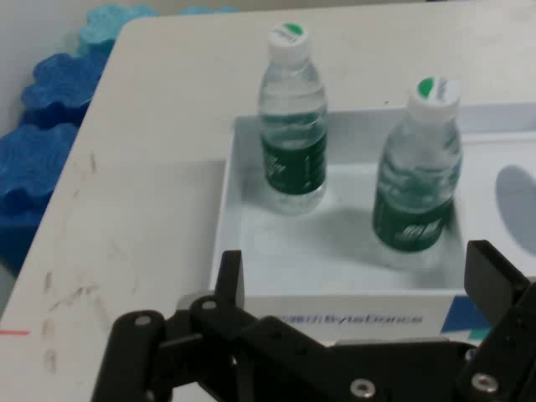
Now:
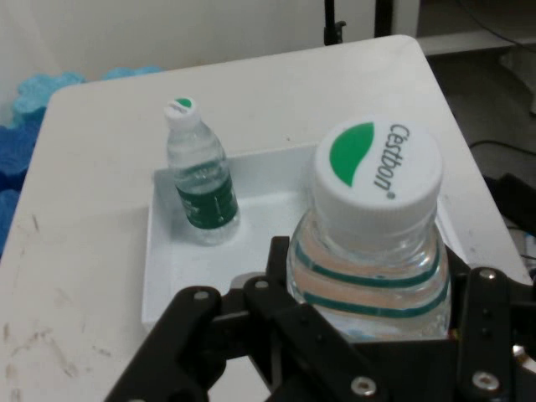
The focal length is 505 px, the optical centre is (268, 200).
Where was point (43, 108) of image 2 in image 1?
[111, 40]
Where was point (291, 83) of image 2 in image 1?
[395, 38]
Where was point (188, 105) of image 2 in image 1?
[299, 33]
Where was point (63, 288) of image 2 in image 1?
[115, 240]
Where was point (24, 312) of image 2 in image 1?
[70, 262]
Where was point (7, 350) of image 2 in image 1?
[46, 302]
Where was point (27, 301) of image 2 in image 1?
[74, 249]
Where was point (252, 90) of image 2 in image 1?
[349, 42]
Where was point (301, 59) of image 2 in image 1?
[410, 12]
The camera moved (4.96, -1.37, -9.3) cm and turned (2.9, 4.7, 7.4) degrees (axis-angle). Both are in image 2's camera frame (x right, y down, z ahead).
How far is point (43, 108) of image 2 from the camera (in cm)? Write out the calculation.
In image 1: (111, 40)
Lens distortion: small
Corrected for the turn = (111, 40) rotated by (-2.9, -4.7, -7.4) degrees = (49, 88)
Shift in y = 88 − 108 = -20 px
Pixels from centre = 88 − 200 = -112 px
Depth = (focal length × move down − pixels from centre × move ahead) / shift = (505 × (-1.37) − (-112) × (-9.3)) / (-20) = (-691.85 − 1041.6) / (-20) = -1733.45 / (-20) = 86.7 cm
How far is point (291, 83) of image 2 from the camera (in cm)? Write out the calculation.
In image 1: (395, 38)
Lens distortion: small
Corrected for the turn = (395, 38) rotated by (-2.9, -4.7, -7.4) degrees = (331, 56)
Shift in x = 331 − 291 = 40 px
Pixels from centre = 331 − 268 = 63 px
Depth = (focal length × move right − pixels from centre × move ahead) / shift = (505 × 4.96 − 63 × (-9.3)) / 40 = (2504.8 − (-585.9)) / 40 = 3090.7 / 40 = 77.3 cm
